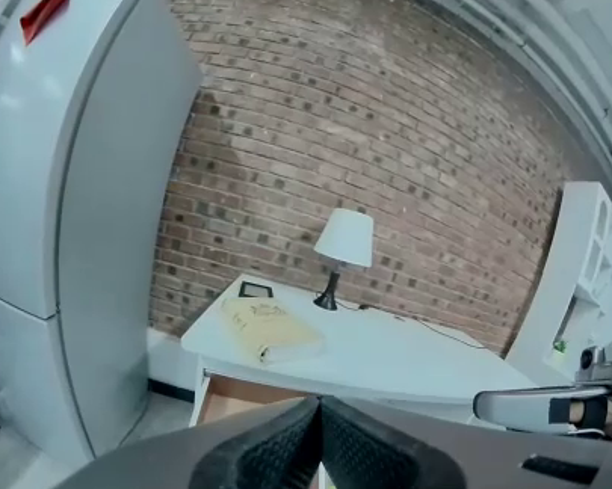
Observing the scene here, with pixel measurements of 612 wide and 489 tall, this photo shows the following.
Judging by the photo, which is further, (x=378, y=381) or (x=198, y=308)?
(x=198, y=308)

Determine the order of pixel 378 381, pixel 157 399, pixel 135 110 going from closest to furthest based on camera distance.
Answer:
pixel 378 381 → pixel 135 110 → pixel 157 399

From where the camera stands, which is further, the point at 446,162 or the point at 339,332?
the point at 446,162

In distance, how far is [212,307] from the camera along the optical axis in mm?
555

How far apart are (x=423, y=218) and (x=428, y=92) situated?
0.638 m

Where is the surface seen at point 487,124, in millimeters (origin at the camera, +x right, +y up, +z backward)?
(981, 715, -1035)

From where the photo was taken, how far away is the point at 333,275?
2.804 feet

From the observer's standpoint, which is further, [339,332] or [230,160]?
[230,160]

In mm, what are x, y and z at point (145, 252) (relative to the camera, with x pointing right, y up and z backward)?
(-620, -11, -795)

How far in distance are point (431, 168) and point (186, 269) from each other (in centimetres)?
122.4

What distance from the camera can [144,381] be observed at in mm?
867

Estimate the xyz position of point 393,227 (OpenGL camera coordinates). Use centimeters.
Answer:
(40.4, 8.9, -103.2)

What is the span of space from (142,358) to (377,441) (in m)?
1.199

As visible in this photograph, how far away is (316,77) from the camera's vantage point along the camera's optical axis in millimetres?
932

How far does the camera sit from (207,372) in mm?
447

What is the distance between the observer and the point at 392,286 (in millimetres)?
1059

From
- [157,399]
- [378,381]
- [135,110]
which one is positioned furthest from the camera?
[157,399]

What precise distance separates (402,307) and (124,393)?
4.456 ft

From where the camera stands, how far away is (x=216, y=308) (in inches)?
21.90

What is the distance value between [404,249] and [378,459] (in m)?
1.091

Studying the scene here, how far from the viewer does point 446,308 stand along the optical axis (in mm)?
1110

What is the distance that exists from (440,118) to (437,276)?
0.808 m

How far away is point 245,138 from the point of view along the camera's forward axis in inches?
36.57
